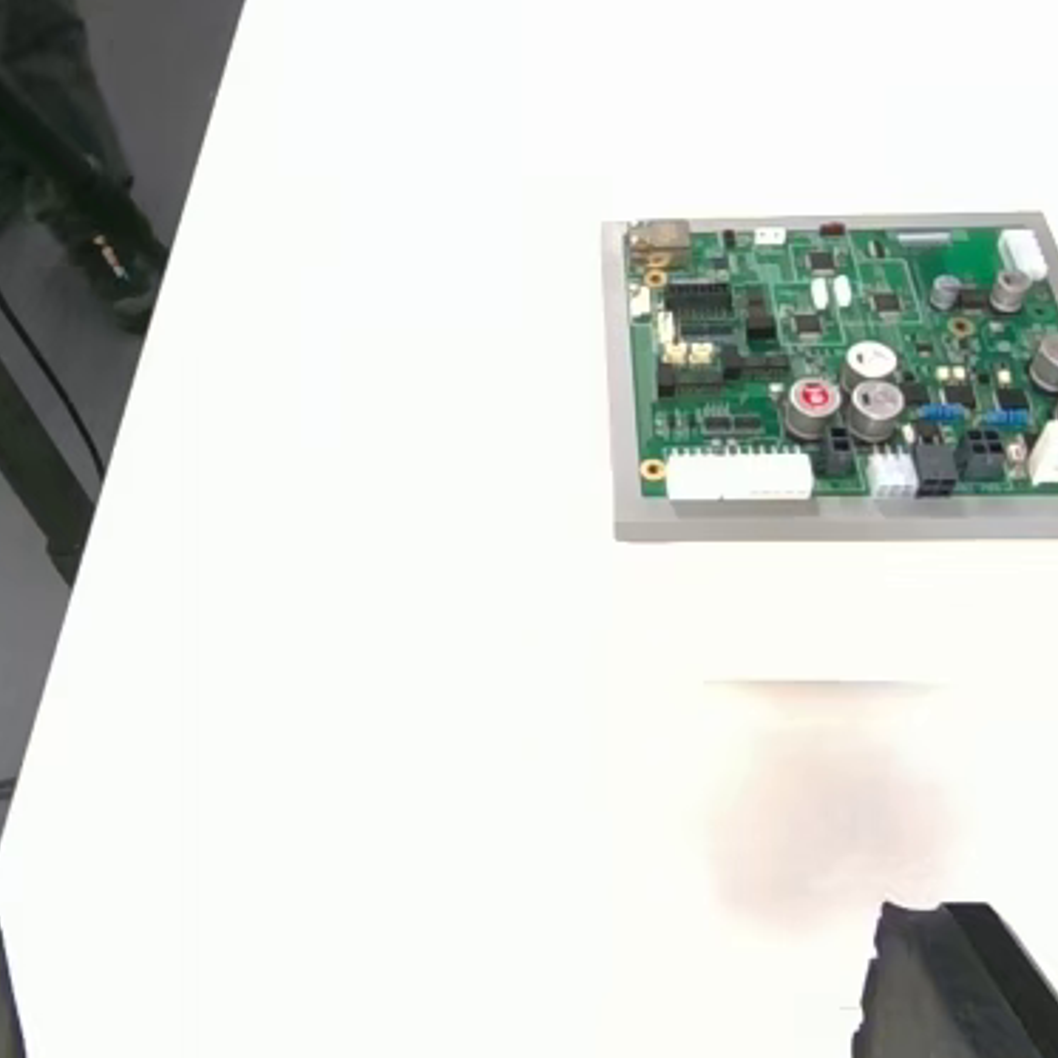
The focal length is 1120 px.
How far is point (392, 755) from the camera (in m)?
0.520
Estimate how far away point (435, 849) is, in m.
0.493
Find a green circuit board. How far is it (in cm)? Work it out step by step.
Pixel: (716, 338)
Endpoints: (633, 359), (1035, 362)
Size in pixels = sqrt((1035 - 633)**2 + (362 - 359)**2) = 402 px
Real size ~ 16.0 cm
Depth = focal length * real size / size in pixels = 1120 * 16.0 / 402 = 44.6 cm
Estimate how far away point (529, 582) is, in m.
0.571
